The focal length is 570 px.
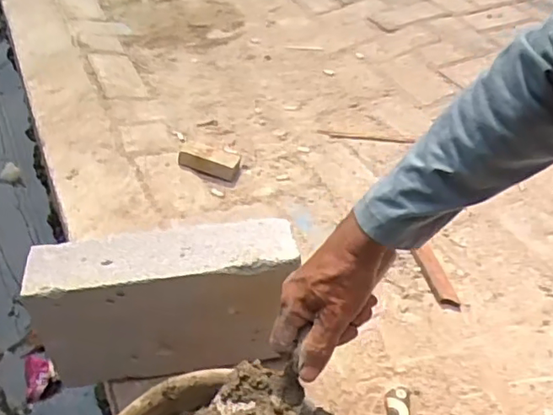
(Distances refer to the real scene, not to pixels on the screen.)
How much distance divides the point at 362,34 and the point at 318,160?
62.7 cm

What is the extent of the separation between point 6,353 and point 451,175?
1.177 metres

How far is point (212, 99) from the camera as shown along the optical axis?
1431 mm

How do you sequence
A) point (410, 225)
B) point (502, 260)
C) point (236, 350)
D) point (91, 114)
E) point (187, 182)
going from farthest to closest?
point (91, 114) > point (187, 182) > point (502, 260) > point (236, 350) > point (410, 225)

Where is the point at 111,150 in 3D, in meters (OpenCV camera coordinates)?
(-0.353, -0.122, 1.228)

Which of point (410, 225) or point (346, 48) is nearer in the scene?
point (410, 225)

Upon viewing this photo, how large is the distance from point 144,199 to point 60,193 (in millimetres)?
164

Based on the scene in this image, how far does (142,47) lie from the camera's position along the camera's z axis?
1741 mm

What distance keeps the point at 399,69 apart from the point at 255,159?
20.34 inches

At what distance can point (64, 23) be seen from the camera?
69.09 inches

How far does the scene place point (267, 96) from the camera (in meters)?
1.453

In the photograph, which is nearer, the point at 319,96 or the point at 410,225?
the point at 410,225

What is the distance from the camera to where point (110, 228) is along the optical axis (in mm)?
1022

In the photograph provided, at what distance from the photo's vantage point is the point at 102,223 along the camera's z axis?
3.371ft

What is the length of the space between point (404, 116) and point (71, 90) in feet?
2.626

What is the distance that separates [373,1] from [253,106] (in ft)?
2.252

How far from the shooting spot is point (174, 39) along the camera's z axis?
1.734m

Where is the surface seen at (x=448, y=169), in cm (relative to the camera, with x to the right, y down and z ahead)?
(13.2, -2.9, 44.2)

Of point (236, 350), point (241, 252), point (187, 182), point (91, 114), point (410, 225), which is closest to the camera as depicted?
point (410, 225)

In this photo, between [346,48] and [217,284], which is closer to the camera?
[217,284]

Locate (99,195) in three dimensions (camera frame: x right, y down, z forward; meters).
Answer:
(-0.344, -0.024, 1.113)

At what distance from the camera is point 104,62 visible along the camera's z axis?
1493 millimetres

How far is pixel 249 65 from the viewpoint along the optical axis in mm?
1605
